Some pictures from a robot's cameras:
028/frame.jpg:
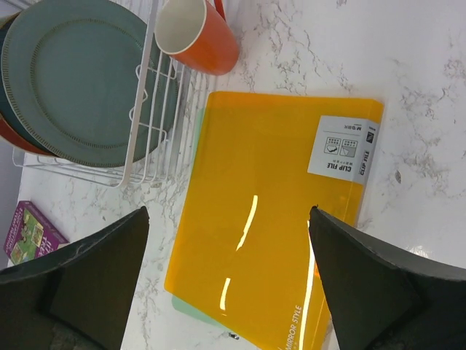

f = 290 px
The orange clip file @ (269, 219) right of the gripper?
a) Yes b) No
a)
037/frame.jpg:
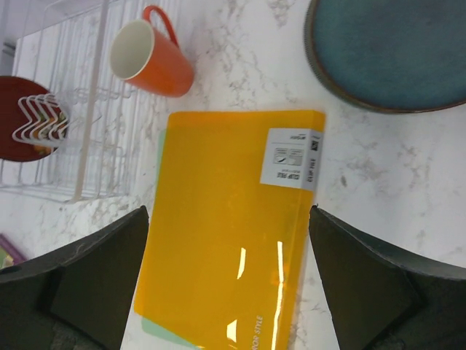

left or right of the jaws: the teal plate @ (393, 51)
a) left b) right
b)
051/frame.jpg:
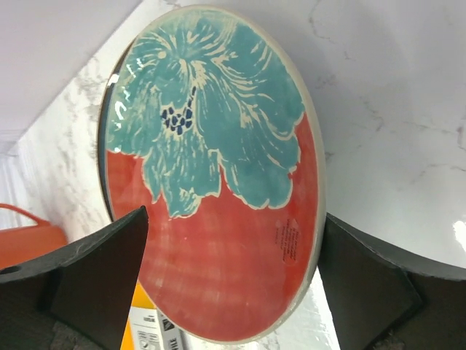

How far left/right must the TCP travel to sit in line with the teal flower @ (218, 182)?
Left: 0.7 centimeters
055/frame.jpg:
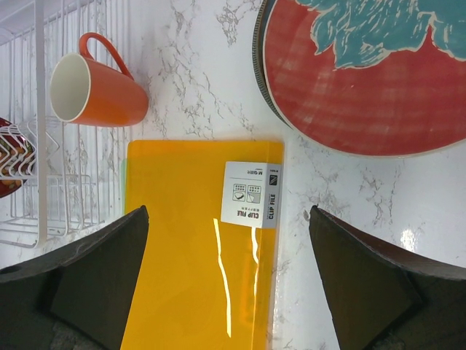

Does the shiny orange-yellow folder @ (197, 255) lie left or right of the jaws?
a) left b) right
a)
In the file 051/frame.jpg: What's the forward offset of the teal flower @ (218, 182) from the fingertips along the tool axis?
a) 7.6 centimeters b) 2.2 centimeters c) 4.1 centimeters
c)
